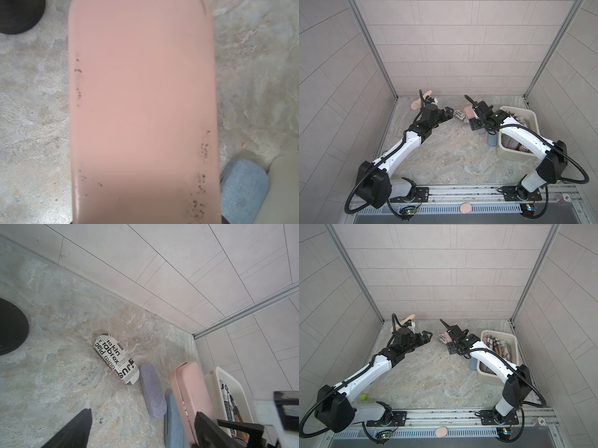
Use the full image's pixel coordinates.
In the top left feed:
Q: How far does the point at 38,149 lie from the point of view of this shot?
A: 27.8 centimeters
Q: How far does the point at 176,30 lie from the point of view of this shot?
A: 9.1 centimeters
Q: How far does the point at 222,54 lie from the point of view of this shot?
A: 32.6 centimeters
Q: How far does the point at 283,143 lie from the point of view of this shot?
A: 29.3 centimeters
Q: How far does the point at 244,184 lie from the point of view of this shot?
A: 24.3 centimeters
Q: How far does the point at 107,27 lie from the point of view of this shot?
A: 8.8 centimeters
